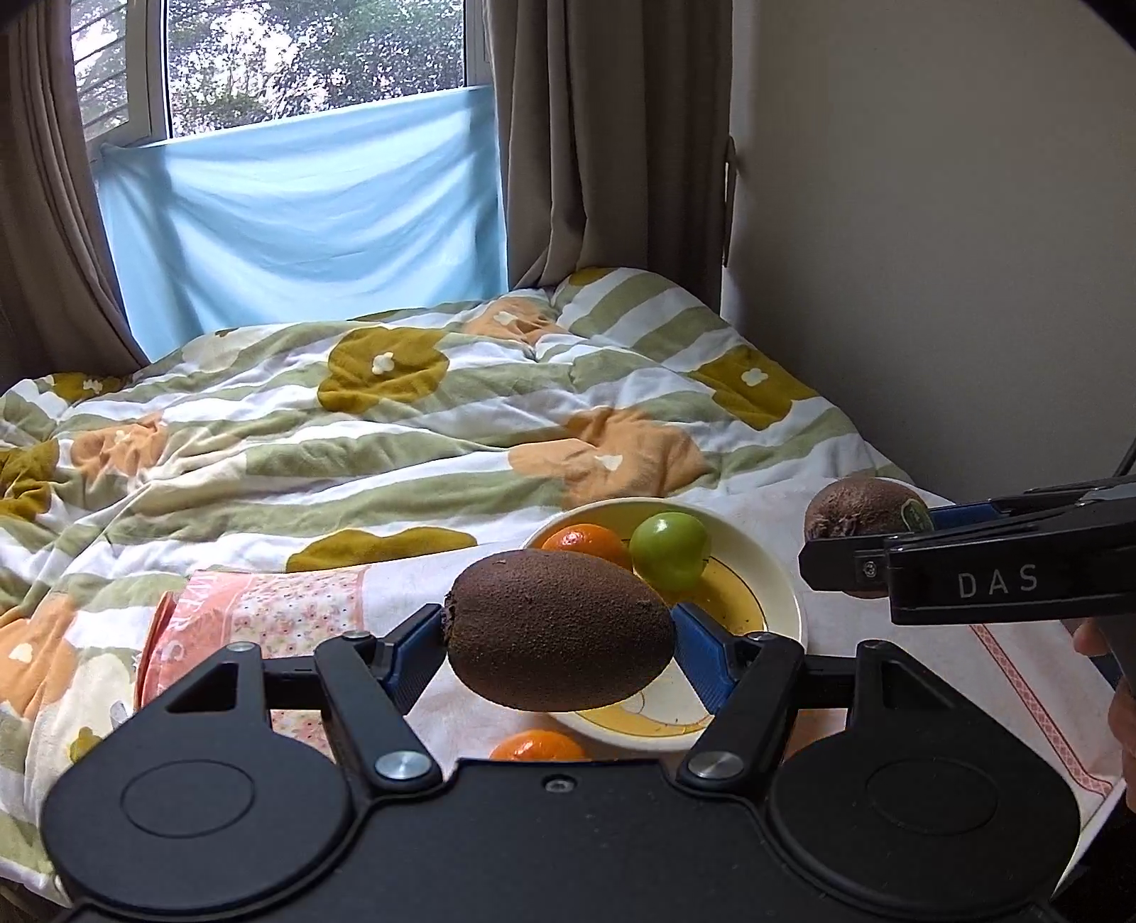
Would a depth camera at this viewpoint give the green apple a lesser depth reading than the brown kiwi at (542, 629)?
No
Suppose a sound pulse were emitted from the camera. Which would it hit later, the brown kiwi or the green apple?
The green apple
